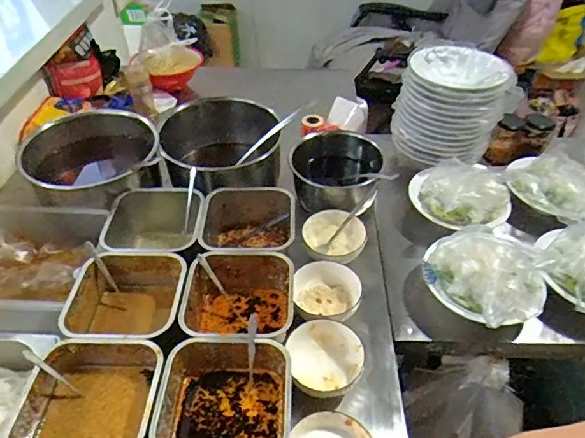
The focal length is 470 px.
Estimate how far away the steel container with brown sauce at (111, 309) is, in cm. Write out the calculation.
Edges: (67, 297), (180, 297)
Real size ≈ 17.4 cm
Size in the image = 180 - 67 = 113 px
Distance = focal length · real size / size in the image = 470 · 17.4 / 113 = 72.4 cm
